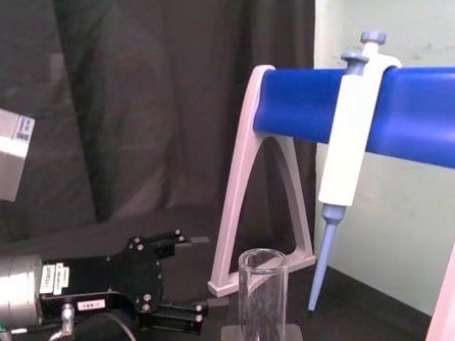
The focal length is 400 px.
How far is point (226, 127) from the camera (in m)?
0.85
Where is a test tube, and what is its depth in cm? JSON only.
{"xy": [263, 268], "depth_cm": 13.7}
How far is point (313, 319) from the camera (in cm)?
47.5
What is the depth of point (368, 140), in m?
0.33
